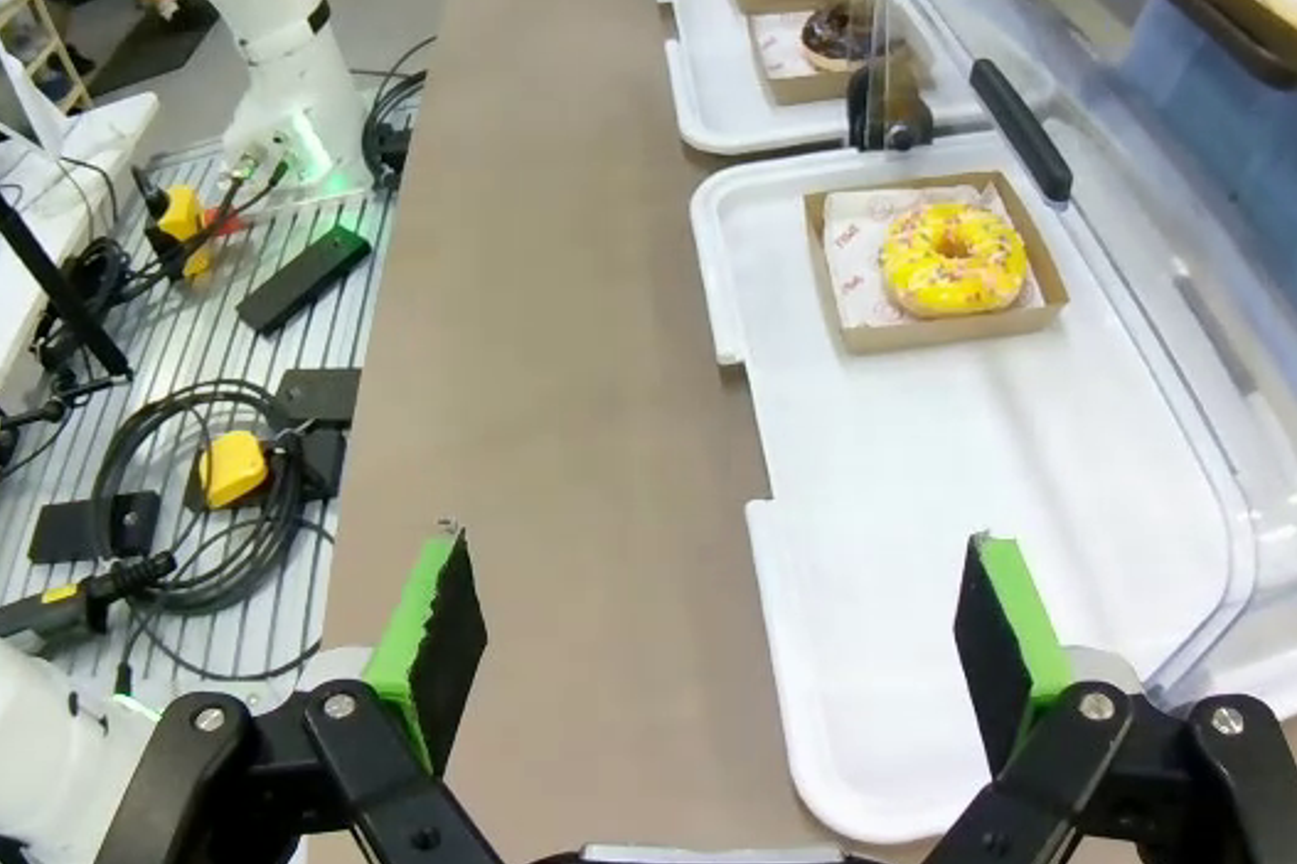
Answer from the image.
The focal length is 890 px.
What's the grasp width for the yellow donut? 9.0 centimeters.
